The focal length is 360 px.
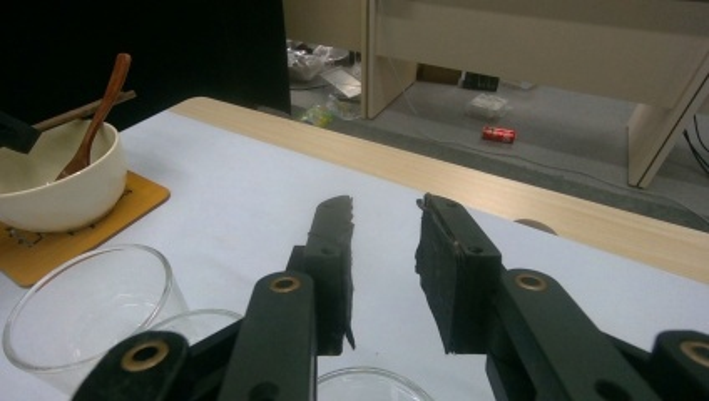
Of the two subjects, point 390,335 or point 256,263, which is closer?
point 390,335

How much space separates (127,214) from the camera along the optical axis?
13.67 inches

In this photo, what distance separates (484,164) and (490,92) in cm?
76.5

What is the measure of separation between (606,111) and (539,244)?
2074 millimetres

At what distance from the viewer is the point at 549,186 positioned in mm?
1445

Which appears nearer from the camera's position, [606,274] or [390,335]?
[390,335]

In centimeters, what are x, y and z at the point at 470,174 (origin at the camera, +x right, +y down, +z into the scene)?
(13.6, -3.1, 42.7)

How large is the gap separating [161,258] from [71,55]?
107.3 centimetres

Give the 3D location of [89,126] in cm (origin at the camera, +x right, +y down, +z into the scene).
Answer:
(-25.9, -7.3, 35.1)

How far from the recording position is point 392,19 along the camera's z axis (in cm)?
152.7

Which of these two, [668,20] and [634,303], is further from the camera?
[668,20]

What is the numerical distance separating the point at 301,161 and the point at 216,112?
0.744ft

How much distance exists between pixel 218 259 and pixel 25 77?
0.969 meters

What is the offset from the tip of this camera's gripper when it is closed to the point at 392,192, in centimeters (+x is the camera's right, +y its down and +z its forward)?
(2.9, -1.5, 25.7)

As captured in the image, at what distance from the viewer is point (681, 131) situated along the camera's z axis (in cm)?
126.2

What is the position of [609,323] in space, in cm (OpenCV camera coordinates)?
(18.0, 8.7, 25.5)

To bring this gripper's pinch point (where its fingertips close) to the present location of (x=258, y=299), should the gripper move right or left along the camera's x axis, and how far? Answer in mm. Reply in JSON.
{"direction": "left", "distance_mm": 26}

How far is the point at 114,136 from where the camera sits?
0.342m

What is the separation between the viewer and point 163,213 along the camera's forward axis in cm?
35.5

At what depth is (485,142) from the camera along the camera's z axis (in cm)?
170.3

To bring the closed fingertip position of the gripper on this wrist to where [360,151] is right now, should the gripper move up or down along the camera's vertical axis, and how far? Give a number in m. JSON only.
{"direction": "up", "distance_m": 0.071}

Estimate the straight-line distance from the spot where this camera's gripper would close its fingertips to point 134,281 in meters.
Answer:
0.180

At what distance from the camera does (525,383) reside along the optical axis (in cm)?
6.5

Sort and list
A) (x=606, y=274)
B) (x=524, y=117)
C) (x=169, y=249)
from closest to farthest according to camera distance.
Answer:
1. (x=606, y=274)
2. (x=169, y=249)
3. (x=524, y=117)

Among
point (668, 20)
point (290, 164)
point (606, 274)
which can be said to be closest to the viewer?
point (606, 274)

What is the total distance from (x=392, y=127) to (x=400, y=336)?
1.628 metres

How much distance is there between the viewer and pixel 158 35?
111.8 cm
